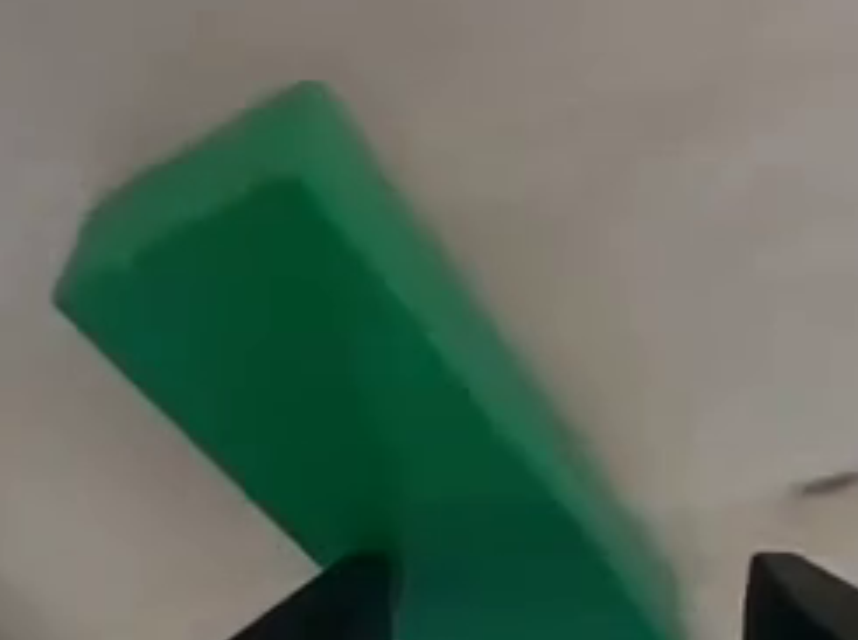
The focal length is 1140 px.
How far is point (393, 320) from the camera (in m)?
0.098
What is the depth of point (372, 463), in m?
0.109
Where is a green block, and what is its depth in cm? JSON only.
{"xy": [369, 417], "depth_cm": 10.5}
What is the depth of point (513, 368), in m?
0.117
